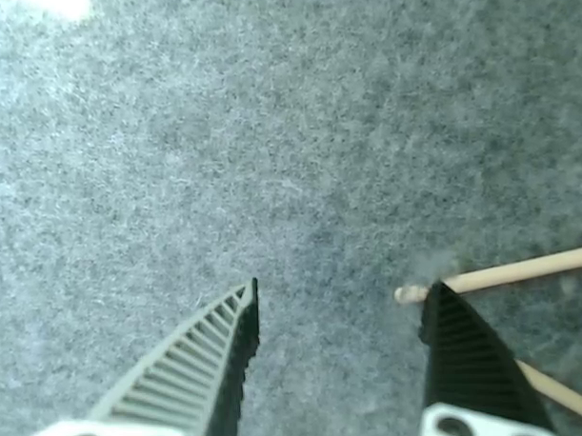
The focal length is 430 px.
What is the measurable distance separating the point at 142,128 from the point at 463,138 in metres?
0.11

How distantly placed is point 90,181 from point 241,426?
0.11 metres

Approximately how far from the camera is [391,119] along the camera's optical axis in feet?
0.48

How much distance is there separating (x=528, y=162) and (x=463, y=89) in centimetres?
3.2

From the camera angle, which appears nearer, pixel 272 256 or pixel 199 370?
pixel 199 370

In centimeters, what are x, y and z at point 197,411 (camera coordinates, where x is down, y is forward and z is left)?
(3.6, 8.0, 1.7)

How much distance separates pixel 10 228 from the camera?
0.537ft

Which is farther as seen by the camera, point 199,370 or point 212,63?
point 212,63

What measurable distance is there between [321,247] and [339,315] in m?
0.03

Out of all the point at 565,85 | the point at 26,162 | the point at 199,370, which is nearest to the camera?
the point at 199,370

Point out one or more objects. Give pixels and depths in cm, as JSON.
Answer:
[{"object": "single chopstick", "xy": [523, 269], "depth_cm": 14.0}]

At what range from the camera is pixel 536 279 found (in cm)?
14.5

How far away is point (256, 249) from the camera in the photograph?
154 millimetres

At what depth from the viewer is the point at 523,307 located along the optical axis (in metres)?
0.15

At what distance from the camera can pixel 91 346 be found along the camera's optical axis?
162 mm

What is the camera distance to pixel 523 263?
141 mm

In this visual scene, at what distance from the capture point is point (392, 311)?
0.492 feet

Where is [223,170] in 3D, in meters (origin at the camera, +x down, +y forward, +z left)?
(-0.017, 0.154, 0.024)
